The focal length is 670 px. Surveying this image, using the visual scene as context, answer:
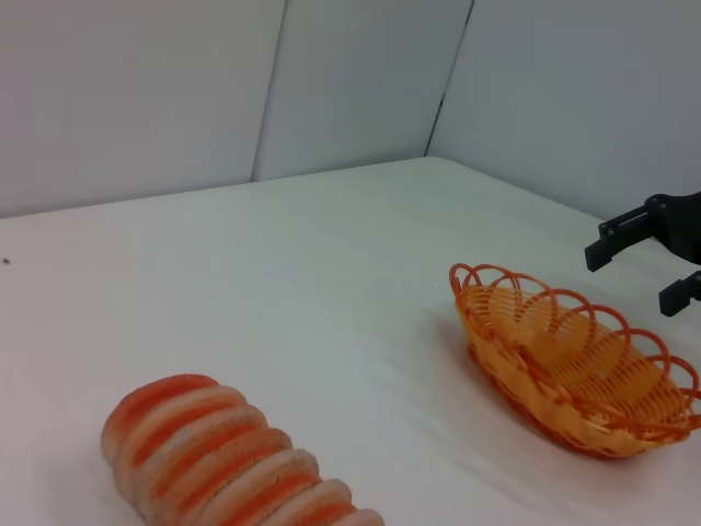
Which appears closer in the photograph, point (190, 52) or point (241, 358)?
point (241, 358)

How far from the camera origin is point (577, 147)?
0.833m

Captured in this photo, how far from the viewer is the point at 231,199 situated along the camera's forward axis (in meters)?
0.564

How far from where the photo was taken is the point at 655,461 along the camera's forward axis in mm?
371

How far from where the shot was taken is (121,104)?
17.98 inches

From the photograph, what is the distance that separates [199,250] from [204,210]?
0.074m

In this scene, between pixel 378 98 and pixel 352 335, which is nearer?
pixel 352 335

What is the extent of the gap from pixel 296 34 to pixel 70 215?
0.816ft

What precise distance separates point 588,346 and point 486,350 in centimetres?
9.5

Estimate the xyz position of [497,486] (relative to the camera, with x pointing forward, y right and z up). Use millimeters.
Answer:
(315, 72, -103)

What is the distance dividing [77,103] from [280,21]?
0.639 ft

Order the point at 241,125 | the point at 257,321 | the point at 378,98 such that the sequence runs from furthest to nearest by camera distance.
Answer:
1. the point at 378,98
2. the point at 241,125
3. the point at 257,321

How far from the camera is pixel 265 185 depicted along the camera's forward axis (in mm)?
620

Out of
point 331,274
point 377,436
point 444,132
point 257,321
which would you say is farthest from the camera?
point 444,132

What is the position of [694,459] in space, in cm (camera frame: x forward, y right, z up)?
(38.3, 20.0, -11.0)

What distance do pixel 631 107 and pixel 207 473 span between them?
2.375 ft

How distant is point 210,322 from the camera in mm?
379

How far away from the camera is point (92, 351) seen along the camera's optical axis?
32.7 cm

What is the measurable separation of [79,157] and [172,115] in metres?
0.080

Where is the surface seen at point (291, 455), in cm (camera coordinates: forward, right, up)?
(24.1, -1.8, -6.8)

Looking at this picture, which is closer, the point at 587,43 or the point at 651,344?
the point at 651,344

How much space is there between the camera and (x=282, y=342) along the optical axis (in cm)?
38.0

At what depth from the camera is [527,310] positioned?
450 millimetres
